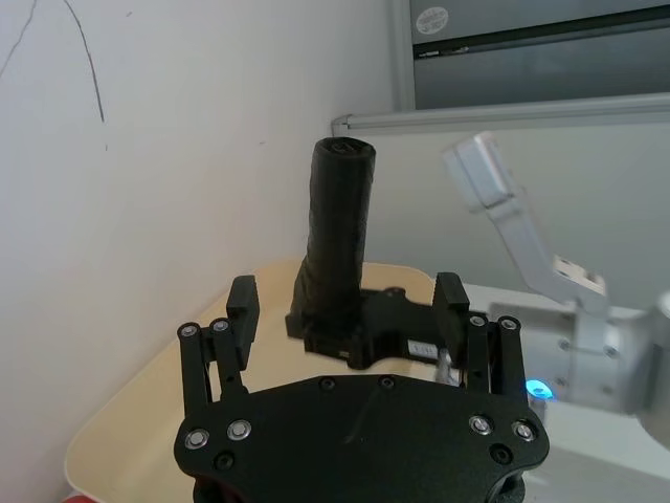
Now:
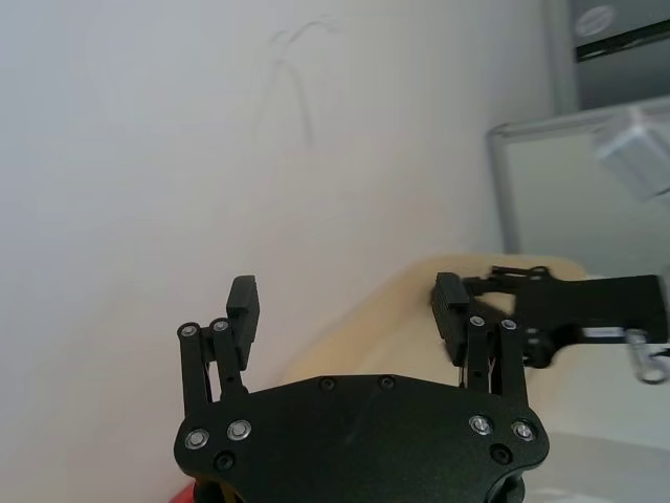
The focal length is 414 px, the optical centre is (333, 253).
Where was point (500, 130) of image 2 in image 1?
[345, 121]
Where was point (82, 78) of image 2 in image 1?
out of view
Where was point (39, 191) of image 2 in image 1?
out of view
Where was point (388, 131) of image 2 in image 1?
[215, 106]
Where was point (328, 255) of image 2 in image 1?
[128, 265]
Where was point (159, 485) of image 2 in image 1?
out of view
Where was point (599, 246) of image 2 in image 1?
[432, 246]
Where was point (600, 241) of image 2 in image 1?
[433, 241]
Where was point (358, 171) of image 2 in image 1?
[173, 154]
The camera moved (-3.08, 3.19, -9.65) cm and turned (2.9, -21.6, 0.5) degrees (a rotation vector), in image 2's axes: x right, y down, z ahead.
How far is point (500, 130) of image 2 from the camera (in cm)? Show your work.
Match in image 1: (345, 121)
Lens distortion: small
Corrected for the turn = (345, 121) rotated by (-2.9, 21.6, -0.5) degrees = (508, 133)
Parallax in x = 508 - 500 = 8 px, too small to triangulate
Estimated depth: about 76.0 cm
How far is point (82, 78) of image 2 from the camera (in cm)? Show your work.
Match in image 1: out of view, so can't triangulate
Estimated depth: about 33.3 cm
